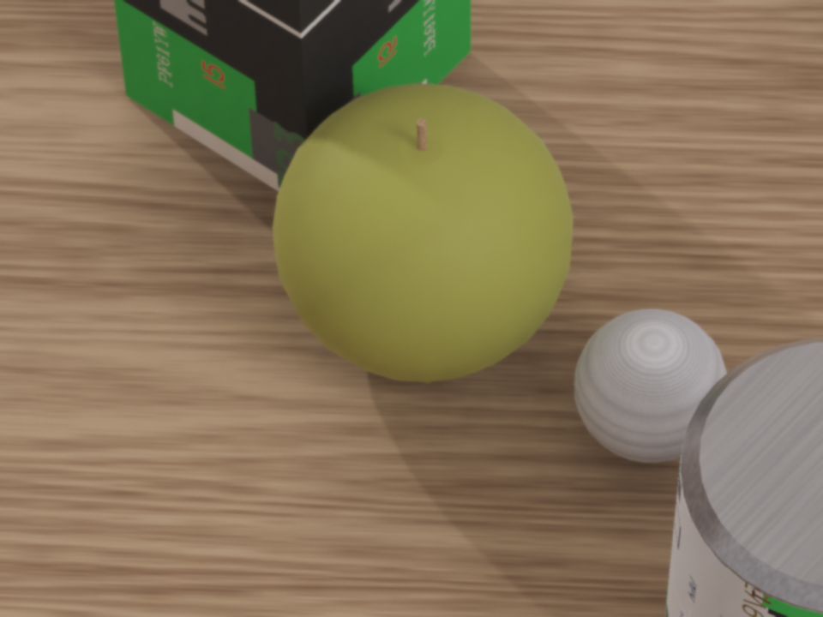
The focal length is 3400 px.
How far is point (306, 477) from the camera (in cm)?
89.0
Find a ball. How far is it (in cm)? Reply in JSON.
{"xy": [645, 382], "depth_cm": 86.2}
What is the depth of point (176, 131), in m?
0.958
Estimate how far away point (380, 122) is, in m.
0.869
